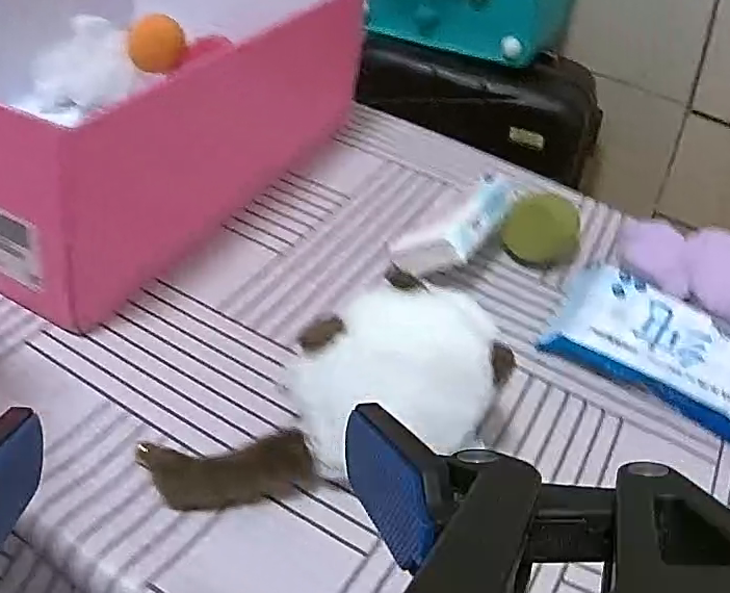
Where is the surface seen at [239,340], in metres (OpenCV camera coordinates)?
(-0.058, 0.021, 0.357)

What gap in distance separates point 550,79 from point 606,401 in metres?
0.75

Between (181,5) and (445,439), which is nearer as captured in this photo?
(445,439)

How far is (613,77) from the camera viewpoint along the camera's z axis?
1125mm

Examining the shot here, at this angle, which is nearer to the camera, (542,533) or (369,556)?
(542,533)

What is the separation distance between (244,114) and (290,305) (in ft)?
0.33

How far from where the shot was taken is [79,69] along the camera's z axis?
474 millimetres

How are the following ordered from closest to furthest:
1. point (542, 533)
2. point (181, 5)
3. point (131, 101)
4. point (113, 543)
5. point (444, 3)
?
point (542, 533) → point (113, 543) → point (131, 101) → point (181, 5) → point (444, 3)

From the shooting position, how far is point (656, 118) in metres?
1.13

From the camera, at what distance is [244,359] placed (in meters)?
0.35

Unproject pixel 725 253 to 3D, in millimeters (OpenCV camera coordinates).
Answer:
(217, -22, 426)

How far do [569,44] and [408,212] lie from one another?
796mm

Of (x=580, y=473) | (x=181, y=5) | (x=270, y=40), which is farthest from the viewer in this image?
(x=181, y=5)

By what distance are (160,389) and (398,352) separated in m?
0.11

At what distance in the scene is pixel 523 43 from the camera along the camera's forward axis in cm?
97.5

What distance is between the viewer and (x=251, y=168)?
42.5 centimetres

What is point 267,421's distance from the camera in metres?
0.32

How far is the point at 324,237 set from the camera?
17.02 inches

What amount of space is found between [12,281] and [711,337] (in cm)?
35.8

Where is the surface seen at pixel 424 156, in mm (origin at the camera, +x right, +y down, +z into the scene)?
(42, -94, 523)

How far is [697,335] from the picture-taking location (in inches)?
15.39

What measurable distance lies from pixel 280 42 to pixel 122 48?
15.7cm
